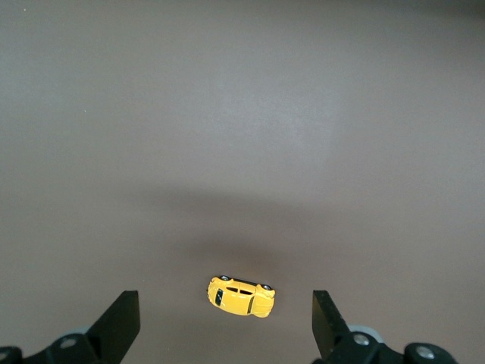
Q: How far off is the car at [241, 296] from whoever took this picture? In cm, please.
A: 44.0 centimetres
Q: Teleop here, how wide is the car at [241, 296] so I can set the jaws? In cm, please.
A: 4.9 centimetres
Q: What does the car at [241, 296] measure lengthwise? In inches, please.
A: 4.1 inches
